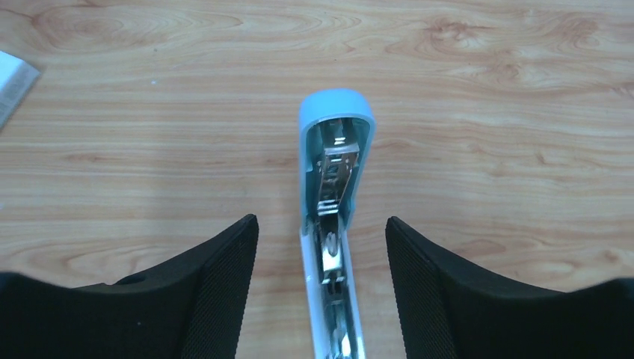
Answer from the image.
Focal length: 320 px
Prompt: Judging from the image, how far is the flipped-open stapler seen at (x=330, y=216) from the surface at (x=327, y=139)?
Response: 5.7cm

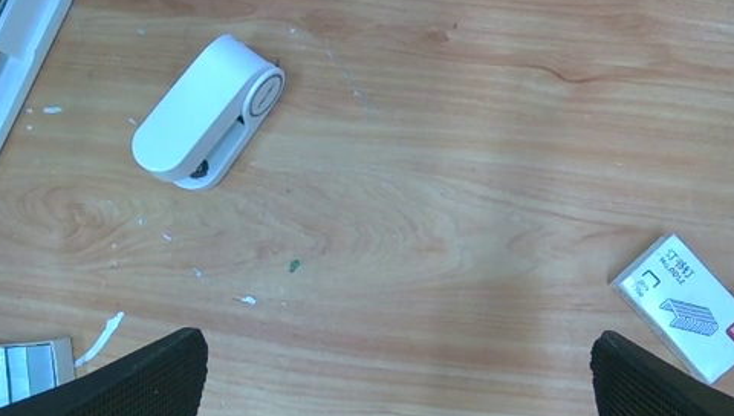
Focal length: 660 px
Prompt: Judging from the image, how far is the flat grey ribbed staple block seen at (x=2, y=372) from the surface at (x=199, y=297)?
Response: 9.5cm

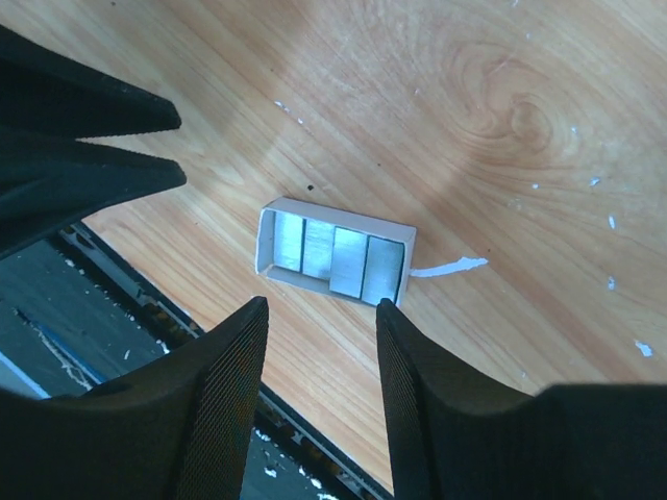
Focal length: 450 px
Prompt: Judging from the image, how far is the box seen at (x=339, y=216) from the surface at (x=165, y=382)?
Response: 9.8cm

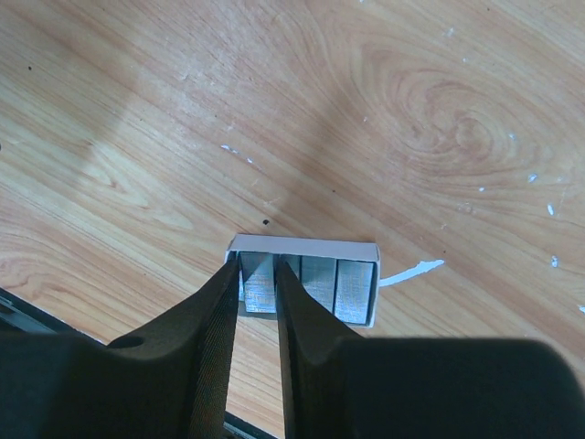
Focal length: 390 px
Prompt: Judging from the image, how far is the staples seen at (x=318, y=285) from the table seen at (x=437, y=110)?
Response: 7.3cm

